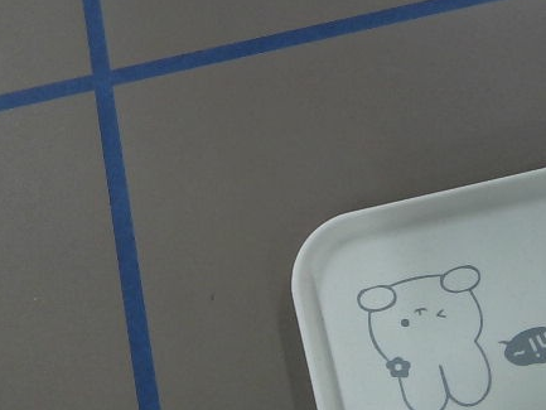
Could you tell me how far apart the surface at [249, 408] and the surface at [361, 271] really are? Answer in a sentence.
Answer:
The estimated distance from the surface at [361, 271] to the surface at [249, 408] is 8cm.
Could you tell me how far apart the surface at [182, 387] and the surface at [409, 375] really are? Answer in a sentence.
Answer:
The estimated distance from the surface at [409, 375] to the surface at [182, 387] is 11cm.
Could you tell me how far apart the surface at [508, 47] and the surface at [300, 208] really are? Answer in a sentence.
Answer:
The estimated distance from the surface at [300, 208] to the surface at [508, 47] is 14cm.
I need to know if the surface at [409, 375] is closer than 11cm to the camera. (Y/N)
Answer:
N.
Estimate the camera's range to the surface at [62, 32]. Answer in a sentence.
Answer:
The surface at [62, 32] lies at roughly 34cm from the camera.
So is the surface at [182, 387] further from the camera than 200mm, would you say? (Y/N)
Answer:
Y.
